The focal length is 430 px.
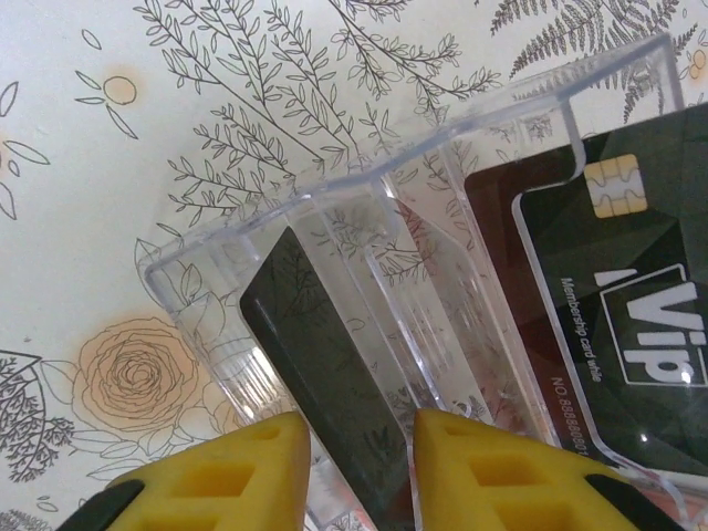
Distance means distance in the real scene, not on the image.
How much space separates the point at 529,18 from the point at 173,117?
14.1 cm

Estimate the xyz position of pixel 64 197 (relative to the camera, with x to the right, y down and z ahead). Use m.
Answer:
(-0.085, -0.020, 0.125)

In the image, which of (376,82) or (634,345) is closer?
(634,345)

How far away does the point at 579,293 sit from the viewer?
0.090m

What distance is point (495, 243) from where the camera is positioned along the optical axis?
94 millimetres

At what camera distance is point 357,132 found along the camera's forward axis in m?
0.153

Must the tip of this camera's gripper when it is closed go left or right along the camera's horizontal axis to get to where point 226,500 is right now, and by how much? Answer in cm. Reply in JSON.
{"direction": "left", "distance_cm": 1.9}

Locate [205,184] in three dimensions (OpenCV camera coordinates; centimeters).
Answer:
(-4.9, -2.6, 13.8)

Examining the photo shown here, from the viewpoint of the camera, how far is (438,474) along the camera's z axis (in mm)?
70

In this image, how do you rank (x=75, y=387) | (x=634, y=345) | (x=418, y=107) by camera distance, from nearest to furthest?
(x=634, y=345) → (x=75, y=387) → (x=418, y=107)

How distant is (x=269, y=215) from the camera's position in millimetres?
146

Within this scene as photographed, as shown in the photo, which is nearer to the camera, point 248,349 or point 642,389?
point 642,389

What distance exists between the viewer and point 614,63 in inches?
7.43

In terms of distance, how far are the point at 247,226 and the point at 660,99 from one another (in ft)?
0.658

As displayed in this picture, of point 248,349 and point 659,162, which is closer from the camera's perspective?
point 659,162

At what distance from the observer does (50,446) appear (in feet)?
0.440

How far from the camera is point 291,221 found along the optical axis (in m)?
0.149

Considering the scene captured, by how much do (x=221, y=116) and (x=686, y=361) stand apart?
0.138m

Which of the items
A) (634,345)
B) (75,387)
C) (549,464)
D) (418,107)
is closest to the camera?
(549,464)

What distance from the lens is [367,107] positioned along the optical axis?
0.500 feet

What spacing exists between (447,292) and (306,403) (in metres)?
0.100

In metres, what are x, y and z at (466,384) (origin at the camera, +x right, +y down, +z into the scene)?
(0.047, 0.052, 0.188)

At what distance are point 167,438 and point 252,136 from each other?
0.106m

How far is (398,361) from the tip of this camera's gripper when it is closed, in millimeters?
82

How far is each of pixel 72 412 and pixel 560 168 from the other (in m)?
0.153

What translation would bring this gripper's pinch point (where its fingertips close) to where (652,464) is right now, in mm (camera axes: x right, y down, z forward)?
(70, 12, 9)

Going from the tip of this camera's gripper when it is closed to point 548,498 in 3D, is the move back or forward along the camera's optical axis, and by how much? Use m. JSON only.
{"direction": "back", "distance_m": 0.035}
